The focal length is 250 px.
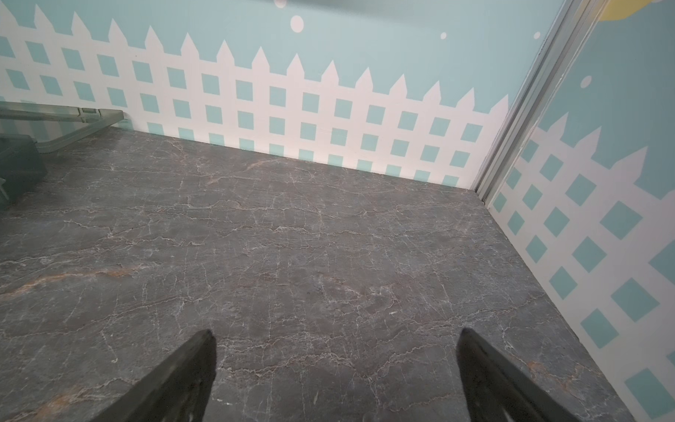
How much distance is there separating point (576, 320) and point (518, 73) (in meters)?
0.353

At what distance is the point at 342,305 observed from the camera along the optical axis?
245mm

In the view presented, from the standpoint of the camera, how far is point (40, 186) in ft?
0.988

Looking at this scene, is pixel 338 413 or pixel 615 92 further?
pixel 615 92

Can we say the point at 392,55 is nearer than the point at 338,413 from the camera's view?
No

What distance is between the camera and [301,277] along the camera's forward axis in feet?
0.860

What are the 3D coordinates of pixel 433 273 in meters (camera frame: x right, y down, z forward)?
(0.113, 0.068, 0.297)

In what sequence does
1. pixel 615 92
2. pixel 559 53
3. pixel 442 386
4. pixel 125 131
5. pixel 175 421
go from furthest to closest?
pixel 125 131 > pixel 559 53 > pixel 615 92 > pixel 442 386 > pixel 175 421

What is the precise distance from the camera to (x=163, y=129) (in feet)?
1.598

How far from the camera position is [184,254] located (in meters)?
0.260

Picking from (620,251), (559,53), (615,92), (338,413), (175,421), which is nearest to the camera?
(175,421)

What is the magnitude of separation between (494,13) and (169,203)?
52.6 cm

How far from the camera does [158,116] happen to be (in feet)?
1.557

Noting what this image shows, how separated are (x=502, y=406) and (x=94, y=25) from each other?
649 mm

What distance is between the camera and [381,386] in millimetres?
196

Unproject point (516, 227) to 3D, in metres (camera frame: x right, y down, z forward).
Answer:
(0.308, 0.026, 0.432)

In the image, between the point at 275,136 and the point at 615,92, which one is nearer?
the point at 615,92

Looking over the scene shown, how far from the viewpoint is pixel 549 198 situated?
0.372m

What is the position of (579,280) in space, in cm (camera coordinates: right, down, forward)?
(30.3, 8.2, 31.7)

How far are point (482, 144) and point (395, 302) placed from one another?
0.367m

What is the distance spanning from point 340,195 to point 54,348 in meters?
0.319

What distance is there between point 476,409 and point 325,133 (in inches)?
17.60

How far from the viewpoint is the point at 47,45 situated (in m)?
0.417
